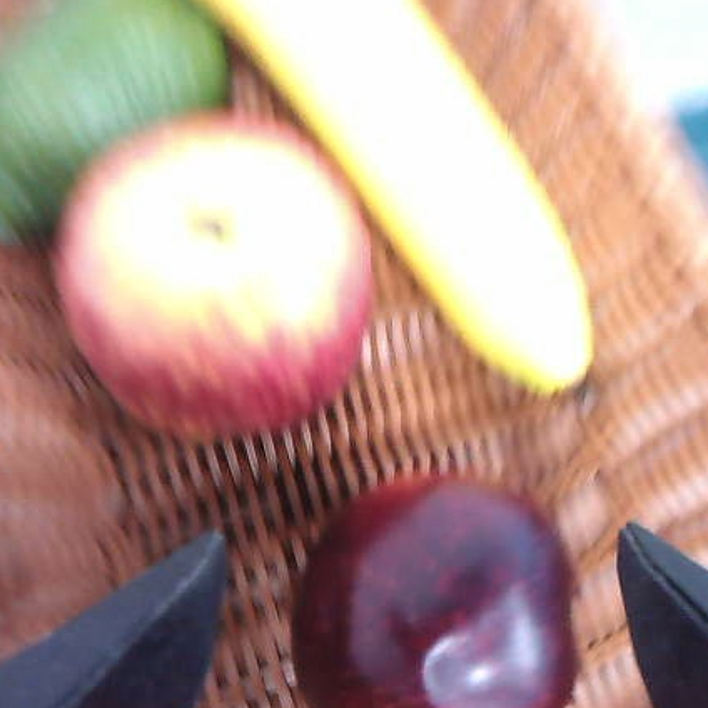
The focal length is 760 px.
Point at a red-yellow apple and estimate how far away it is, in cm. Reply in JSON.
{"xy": [216, 274], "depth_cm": 15.3}
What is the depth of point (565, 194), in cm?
21.8
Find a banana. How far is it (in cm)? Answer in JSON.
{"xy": [404, 149], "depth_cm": 19.3}
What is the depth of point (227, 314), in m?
0.153
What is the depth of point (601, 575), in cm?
21.2
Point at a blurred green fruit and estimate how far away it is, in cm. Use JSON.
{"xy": [87, 96], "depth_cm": 18.4}
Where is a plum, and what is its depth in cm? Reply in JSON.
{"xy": [433, 618], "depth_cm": 14.0}
